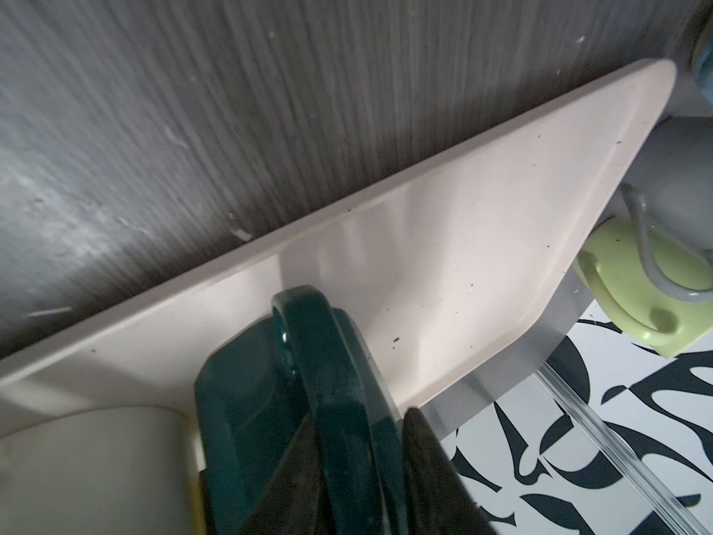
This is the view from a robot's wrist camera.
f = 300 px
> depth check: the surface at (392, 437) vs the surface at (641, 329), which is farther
The surface at (641, 329).
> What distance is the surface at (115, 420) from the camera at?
4.7 inches.
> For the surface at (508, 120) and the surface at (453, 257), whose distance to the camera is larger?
The surface at (453, 257).
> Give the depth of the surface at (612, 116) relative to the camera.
6.1 inches.
